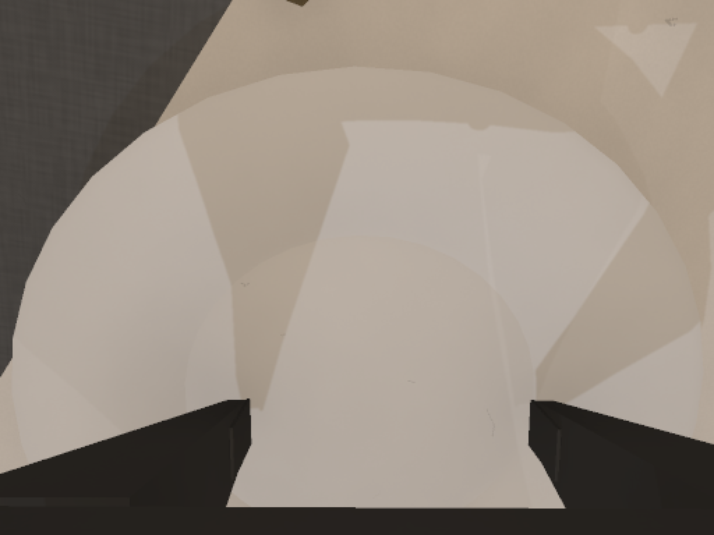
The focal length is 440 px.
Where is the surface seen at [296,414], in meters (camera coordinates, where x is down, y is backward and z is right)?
(0.050, -0.147, -0.021)

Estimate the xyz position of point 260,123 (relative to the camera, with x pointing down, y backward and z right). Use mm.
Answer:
(-36, -107, -24)

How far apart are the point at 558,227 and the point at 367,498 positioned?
0.376 feet

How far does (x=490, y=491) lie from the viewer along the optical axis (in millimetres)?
158

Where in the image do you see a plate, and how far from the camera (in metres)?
[359,291], 0.135 metres

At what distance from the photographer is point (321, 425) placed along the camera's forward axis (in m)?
0.15

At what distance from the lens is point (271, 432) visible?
0.15 metres

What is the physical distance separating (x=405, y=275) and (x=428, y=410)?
49mm

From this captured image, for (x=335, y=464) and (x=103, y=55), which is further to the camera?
(x=335, y=464)

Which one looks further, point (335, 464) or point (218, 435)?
point (335, 464)

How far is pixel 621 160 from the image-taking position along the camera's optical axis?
129mm

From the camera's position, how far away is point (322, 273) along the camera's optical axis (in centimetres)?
13.3

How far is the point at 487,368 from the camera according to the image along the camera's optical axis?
14.4cm

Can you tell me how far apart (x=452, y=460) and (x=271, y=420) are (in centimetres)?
6.5

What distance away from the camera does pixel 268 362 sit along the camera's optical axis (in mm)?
141

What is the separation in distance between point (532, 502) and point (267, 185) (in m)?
0.14

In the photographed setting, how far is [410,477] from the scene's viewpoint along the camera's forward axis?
15.6 centimetres
